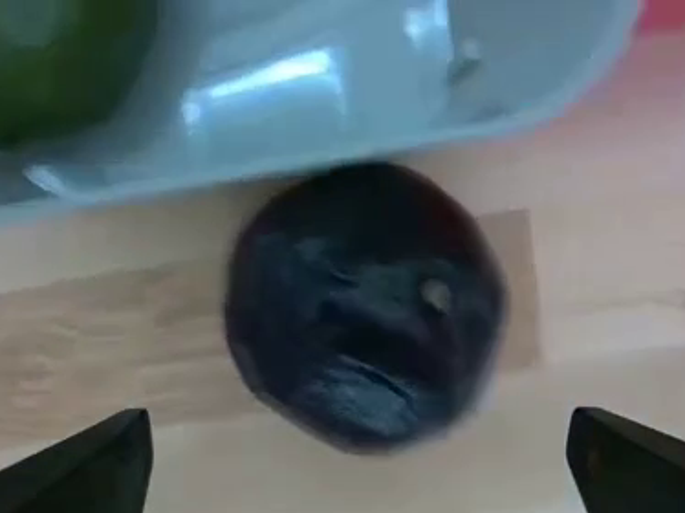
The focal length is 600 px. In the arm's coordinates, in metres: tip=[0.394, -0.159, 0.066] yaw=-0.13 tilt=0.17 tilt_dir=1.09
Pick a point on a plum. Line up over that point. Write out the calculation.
Plum: at (367, 301)
Going straight down, the gripper lands at: (350, 415)
Gap right in the picture ≈ 0.003 m
Gap up in the picture ≈ 0.025 m
Picture right, in the arm's axes = (cos(yaw), sin(yaw)) = (cos(-0.13), sin(-0.13)) = (0.992, -0.130)
Picture up, in the arm's axes = (-sin(yaw), cos(yaw)) = (0.130, 0.992)
Move = gap right × picture right + gap up × picture up = 0.003 × (0.992, -0.130) + 0.025 × (0.130, 0.992) = (0.006, 0.024) m
Goal = tip + move = (0.394, -0.159) + (0.006, 0.024) = (0.400, -0.135) m
Distance to move = √(0.006² + 0.024²) = 0.025 m
Lined up before the move (within 0.02 m)? 0.025 ≥ 0.02, so no
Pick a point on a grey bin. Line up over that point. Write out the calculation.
Grey bin: at (262, 110)
Going straight down, the gripper lands at: (350, 415)
Gap right in the picture ≈ -0.018 m
Gap up in the picture ≈ 0.070 m
Picture right, in the arm's axes = (cos(yaw), sin(yaw)) = (cos(-0.13), sin(-0.13)) = (0.992, -0.130)
Picture up, in the arm's axes = (-sin(yaw), cos(yaw)) = (0.130, 0.992)
Move = gap right × picture right + gap up × picture up = -0.018 × (0.992, -0.130) + 0.070 × (0.130, 0.992) = (-0.009, 0.072) m
Goal = tip + move = (0.394, -0.159) + (-0.009, 0.072) = (0.385, -0.087) m
Distance to move = √((-0.009)² + 0.072²) = 0.073 m
Lined up before the move (within 0.02 m)? 0.073 ≥ 0.02, so no
